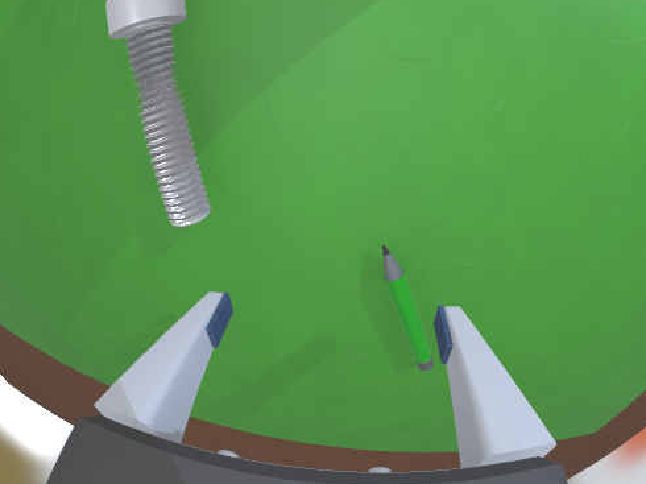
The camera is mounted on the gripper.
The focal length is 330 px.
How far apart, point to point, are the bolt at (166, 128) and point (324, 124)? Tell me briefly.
About 6.3cm apart.
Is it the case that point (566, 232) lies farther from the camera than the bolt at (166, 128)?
Yep
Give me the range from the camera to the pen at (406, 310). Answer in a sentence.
The pen at (406, 310) sits about 16.1cm away.
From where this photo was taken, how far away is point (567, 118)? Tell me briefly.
Approximately 10.7cm.
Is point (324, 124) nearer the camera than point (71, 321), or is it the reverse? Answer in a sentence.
Point (324, 124) is nearer the lens.
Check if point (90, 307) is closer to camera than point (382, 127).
Nope
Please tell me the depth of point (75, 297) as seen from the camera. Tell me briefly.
Depth: 21.2cm.
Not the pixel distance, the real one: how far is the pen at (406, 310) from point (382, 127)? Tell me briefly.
Roughly 9.2cm in a straight line.
